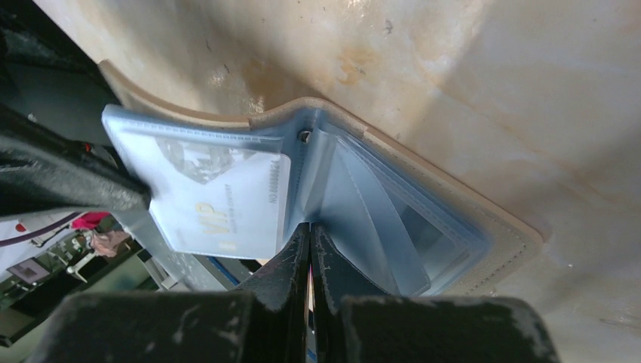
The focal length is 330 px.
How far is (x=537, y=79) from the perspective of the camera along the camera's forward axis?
65 millimetres

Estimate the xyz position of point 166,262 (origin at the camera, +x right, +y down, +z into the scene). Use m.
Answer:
(-0.303, 0.154, 0.638)

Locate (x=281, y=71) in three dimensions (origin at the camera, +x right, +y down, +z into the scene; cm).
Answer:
(-1.3, -3.8, 11.2)

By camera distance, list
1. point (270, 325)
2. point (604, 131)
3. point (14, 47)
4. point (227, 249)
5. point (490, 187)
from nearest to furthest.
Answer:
point (270, 325)
point (604, 131)
point (490, 187)
point (14, 47)
point (227, 249)

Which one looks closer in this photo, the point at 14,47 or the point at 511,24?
the point at 511,24

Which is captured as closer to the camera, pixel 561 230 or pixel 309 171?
pixel 561 230

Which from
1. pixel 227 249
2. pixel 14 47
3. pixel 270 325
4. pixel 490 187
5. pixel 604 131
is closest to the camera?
pixel 270 325

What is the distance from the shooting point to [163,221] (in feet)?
0.47

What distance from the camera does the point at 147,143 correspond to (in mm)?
105

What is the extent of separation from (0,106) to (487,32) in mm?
131

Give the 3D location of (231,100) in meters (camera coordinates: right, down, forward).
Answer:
(-0.039, -0.037, 0.145)

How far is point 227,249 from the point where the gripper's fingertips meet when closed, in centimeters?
4.6

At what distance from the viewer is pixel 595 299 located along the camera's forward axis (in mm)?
86

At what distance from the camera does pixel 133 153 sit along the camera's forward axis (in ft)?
0.36

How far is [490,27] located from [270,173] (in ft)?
0.25

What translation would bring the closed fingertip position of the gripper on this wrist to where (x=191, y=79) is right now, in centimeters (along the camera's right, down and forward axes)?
(-5.9, -7.1, 0.8)

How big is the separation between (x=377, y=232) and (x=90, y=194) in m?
0.10

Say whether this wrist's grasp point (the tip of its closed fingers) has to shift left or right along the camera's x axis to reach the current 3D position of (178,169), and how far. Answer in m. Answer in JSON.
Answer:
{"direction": "left", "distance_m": 0.046}

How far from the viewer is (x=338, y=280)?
83mm

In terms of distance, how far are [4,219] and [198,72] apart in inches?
3.61

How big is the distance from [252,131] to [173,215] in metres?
0.06

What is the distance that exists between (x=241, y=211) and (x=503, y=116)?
3.87 inches

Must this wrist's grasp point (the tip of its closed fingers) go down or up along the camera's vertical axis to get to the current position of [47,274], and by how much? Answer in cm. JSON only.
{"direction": "down", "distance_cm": 80.7}

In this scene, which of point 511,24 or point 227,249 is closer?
point 511,24

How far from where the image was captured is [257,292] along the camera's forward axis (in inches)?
2.91

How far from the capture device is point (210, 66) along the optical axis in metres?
0.14

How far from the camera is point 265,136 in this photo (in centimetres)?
10.2
